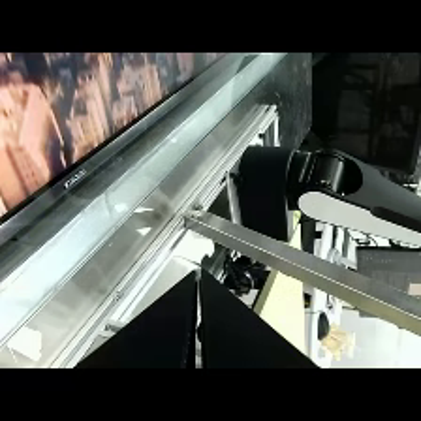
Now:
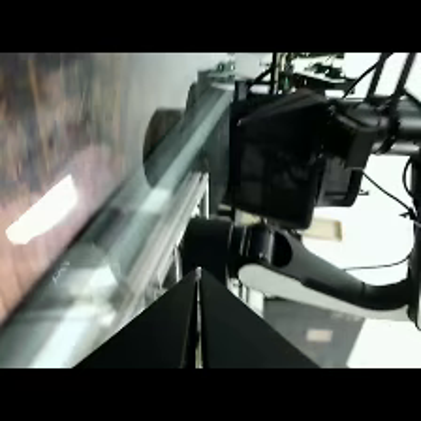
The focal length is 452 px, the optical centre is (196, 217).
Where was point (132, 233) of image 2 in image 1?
[167, 152]
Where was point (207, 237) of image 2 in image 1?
[264, 166]
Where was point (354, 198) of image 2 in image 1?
out of view
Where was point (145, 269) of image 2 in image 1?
[188, 193]
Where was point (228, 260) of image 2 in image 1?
[286, 189]
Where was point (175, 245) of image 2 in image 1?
[227, 172]
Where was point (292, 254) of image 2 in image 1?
[362, 182]
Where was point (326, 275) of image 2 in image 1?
[403, 207]
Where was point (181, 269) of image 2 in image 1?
[238, 201]
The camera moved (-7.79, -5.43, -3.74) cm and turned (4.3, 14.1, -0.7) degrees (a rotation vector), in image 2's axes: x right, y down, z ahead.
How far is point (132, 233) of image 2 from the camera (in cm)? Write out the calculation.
In image 1: (167, 152)
Lens distortion: small
With the camera's turn undone = (167, 152) rotated by (-4.3, -14.1, 0.7) degrees = (52, 183)
Shift in x = 52 − 132 = -80 px
Pixels from centre = 52 − 196 = -144 px
Depth = (focal length × move right − pixels from centre × move ahead) ÷ shift = (452 × (-7.79) − (-144) × (-3.74)) ÷ (-80) = (-3521.08 − 538.56) ÷ (-80) = -4059.64 ÷ (-80) = 50.7 cm
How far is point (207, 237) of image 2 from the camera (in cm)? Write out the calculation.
In image 1: (264, 166)
Lens distortion: small
With the camera's turn undone = (264, 166) rotated by (-4.3, -14.1, 0.7) degrees = (152, 201)
Shift in x = 152 − 207 = -55 px
Pixels from centre = 152 − 196 = -44 px
Depth = (focal length × move right − pixels from centre × move ahead) ÷ shift = (452 × (-7.79) − (-44) × (-3.74)) ÷ (-55) = (-3521.08 − 164.56) ÷ (-55) = -3685.64 ÷ (-55) = 67.0 cm
